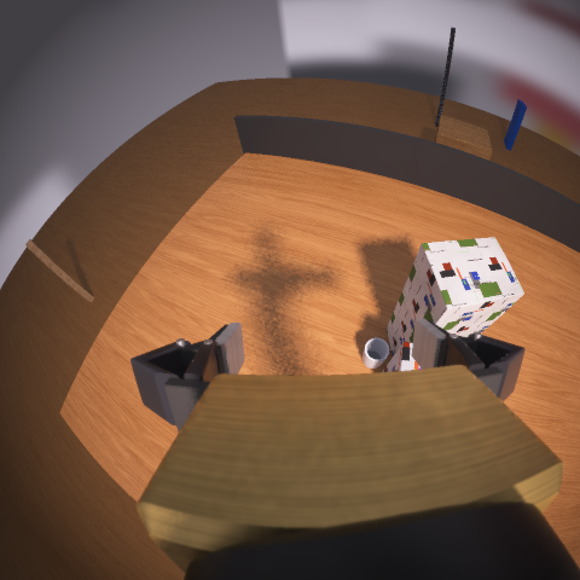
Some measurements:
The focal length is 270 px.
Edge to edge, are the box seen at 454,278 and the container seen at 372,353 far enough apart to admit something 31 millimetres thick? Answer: nope
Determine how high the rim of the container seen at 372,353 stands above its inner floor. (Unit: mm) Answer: 58 millimetres
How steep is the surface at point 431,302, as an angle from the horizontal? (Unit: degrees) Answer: 90°
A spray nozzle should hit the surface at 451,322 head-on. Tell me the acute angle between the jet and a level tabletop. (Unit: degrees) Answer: 0°
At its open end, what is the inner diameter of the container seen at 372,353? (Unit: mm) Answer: 36 millimetres
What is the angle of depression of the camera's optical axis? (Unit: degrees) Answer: 58°
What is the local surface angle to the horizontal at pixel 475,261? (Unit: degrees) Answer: 0°
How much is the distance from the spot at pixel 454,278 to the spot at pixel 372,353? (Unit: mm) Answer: 264 millimetres
